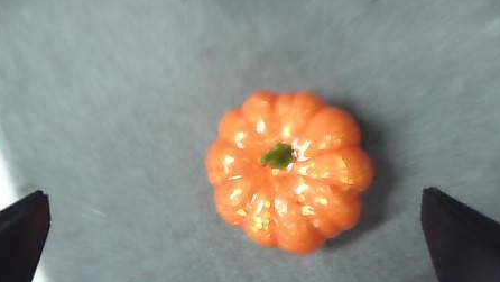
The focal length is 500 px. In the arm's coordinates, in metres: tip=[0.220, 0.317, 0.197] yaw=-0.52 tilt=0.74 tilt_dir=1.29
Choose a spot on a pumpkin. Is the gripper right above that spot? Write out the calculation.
Pumpkin: at (289, 170)
Going straight down, the gripper lands at: (290, 236)
Gap right in the image ≈ 0.001 m
Gap up in the image ≈ 0.030 m
Image right, in the arm's axes = (cos(yaw), sin(yaw)) = (cos(-0.52), sin(-0.52)) = (0.868, -0.497)
Image up, in the arm's axes = (-sin(yaw), cos(yaw)) = (0.497, 0.868)
Move = gap right * image right + gap up * image up = 0.001 * (0.868, -0.497) + 0.030 * (0.497, 0.868) = (0.016, 0.026) m
Target = tip + move = (0.220, 0.317) + (0.016, 0.026) = (0.236, 0.343) m
Distance to move = sqrt(0.016^2 + 0.026^2) = 0.031 m
Lined up (within 0.02 m)? 0.031 >= 0.02, so no
